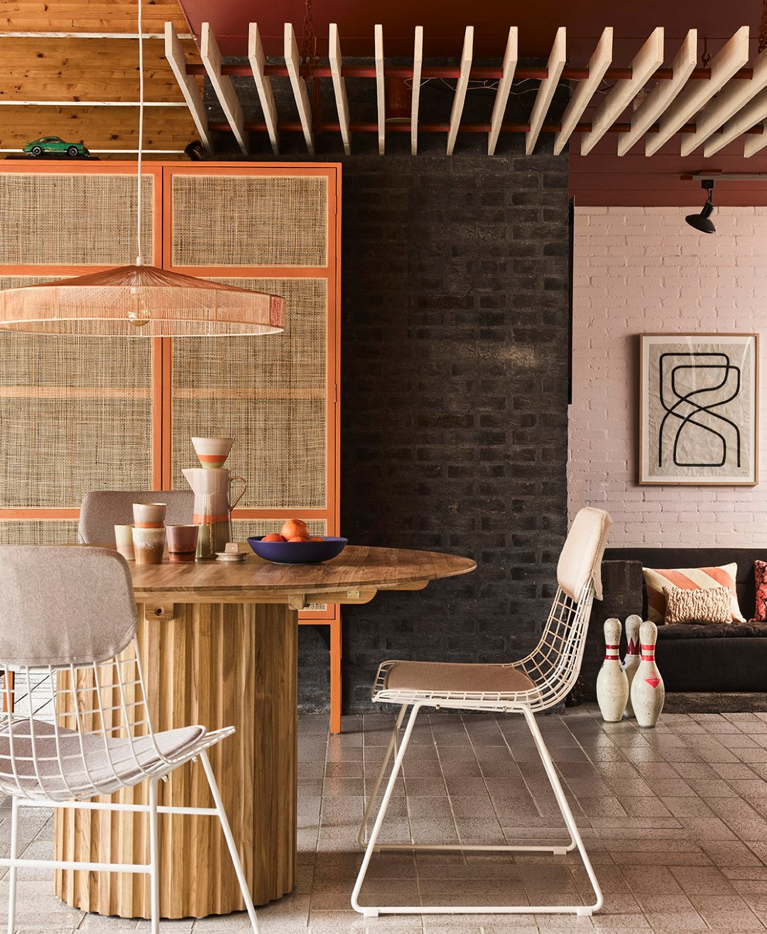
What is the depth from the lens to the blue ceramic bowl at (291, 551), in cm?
264.5
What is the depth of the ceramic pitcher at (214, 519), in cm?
284.4
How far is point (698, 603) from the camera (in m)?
5.52
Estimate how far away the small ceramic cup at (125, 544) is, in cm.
282.2
